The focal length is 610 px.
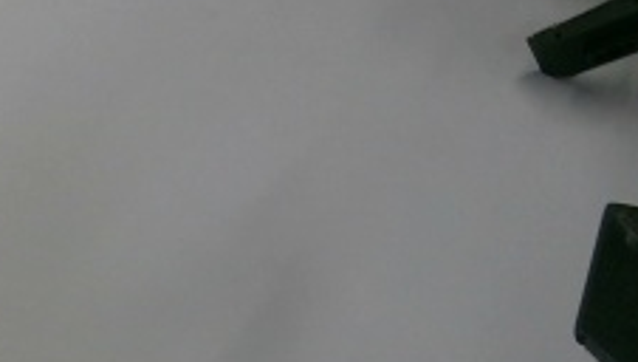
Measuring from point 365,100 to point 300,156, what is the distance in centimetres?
3.9

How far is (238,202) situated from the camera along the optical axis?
0.22 metres

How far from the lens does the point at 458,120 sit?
0.25 meters

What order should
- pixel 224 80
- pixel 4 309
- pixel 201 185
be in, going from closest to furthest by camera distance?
pixel 4 309
pixel 201 185
pixel 224 80

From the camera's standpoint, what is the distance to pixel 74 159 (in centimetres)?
21.9

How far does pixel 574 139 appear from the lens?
0.848 ft

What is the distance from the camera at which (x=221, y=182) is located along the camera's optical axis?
0.22 meters

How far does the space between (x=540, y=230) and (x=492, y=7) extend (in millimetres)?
112

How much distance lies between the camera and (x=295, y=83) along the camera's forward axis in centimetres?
25.2

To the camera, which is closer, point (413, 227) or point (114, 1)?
point (413, 227)

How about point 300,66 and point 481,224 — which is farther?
point 300,66

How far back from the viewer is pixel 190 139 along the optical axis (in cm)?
23.1

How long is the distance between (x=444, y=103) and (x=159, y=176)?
4.63 inches

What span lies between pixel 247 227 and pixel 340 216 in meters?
0.03

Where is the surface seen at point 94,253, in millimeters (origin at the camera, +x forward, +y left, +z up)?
(200, 77, -24)

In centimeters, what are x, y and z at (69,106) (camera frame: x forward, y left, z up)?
(23.1, 9.7, 2.9)

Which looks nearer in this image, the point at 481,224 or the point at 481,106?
the point at 481,224

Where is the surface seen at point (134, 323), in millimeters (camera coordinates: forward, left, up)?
(189, 60, -46)

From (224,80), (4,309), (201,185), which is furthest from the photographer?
(224,80)

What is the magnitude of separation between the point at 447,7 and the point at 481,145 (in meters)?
0.07

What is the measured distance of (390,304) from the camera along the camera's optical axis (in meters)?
0.21

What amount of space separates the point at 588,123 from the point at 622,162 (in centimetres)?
2.1

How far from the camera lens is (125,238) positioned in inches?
8.05
